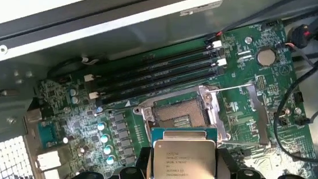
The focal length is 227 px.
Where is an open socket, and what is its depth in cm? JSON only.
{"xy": [182, 113], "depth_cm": 26.4}
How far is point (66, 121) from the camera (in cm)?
27.6
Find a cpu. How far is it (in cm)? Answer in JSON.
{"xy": [183, 165], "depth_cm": 13.6}
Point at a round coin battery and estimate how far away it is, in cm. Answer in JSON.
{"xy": [265, 57], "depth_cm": 26.2}
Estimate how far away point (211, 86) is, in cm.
26.8
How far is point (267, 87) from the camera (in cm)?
26.7
